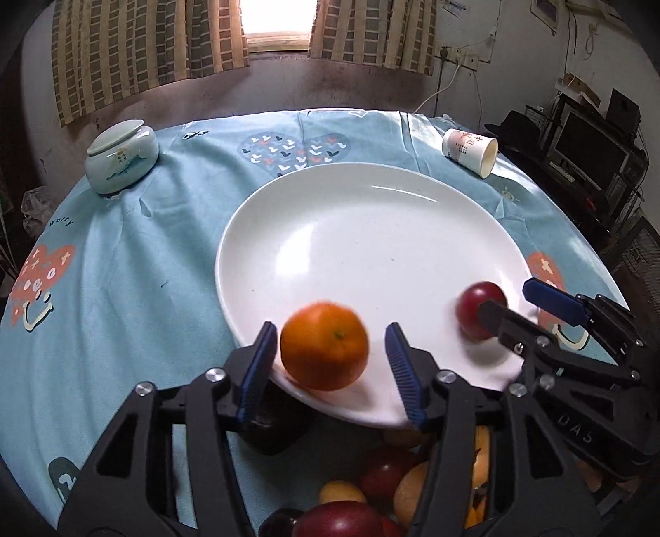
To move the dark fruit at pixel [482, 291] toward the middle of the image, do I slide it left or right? left
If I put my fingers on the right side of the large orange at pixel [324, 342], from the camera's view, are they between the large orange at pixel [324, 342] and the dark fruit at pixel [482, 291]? yes
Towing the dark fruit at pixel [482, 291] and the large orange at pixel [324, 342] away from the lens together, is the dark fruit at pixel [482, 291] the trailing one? no
